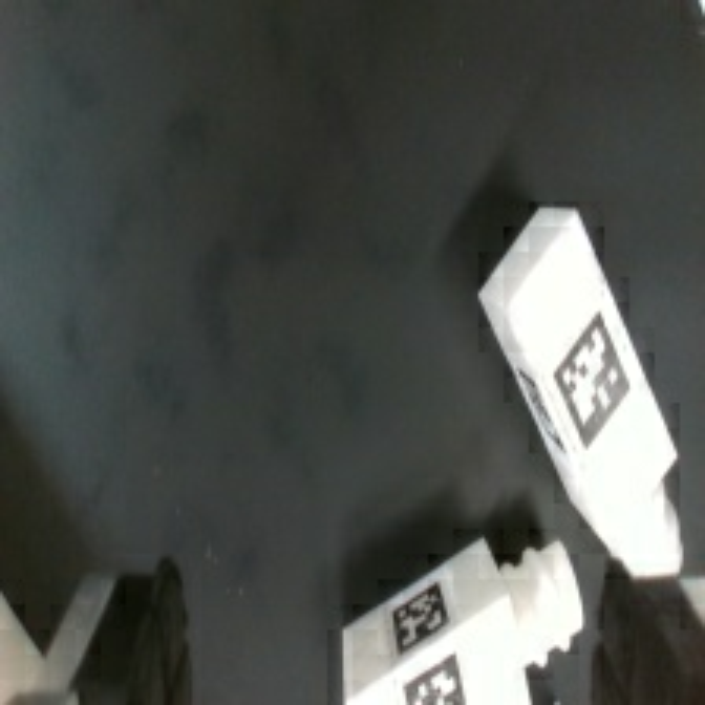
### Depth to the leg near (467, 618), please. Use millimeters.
The leg near (467, 618) is at a depth of 179 mm.

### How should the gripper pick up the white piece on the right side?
Grip it across its flat, narrow sides

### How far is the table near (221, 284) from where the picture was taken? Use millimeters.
From the viewpoint of this photo, the table near (221, 284) is 192 mm away.

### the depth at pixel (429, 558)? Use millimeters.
Pixel (429, 558) is at a depth of 206 mm.

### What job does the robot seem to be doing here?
Probably picking up parts for assembly

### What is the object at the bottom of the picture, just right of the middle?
A white block-shaped part with a threaded end

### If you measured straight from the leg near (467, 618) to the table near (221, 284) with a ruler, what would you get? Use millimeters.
Straight-line distance, the leg near (467, 618) to the table near (221, 284): 115 mm.

